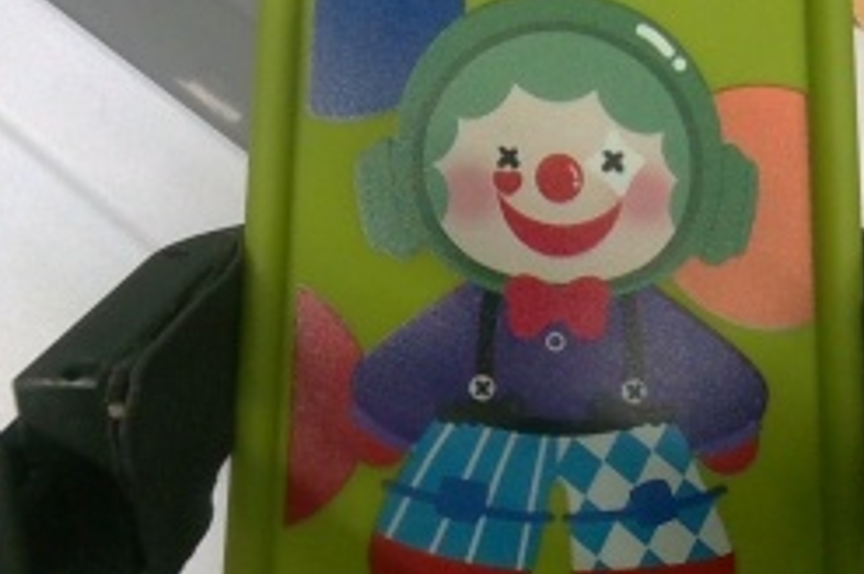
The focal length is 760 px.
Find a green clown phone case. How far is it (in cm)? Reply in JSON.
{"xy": [547, 463], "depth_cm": 8.0}
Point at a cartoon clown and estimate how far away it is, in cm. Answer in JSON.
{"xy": [554, 400], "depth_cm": 8.0}
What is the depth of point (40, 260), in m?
0.21
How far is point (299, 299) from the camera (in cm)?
8.4
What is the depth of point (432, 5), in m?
0.09
